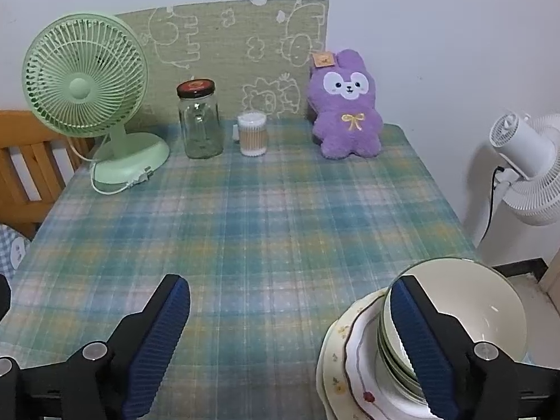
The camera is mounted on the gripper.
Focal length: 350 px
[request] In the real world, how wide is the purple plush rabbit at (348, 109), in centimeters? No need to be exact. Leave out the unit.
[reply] 13
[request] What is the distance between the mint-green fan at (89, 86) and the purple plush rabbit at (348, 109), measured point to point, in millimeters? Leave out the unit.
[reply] 455
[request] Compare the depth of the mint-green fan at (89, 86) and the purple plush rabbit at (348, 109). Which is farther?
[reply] purple plush rabbit
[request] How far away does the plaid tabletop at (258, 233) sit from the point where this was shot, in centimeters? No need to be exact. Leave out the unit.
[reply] 50
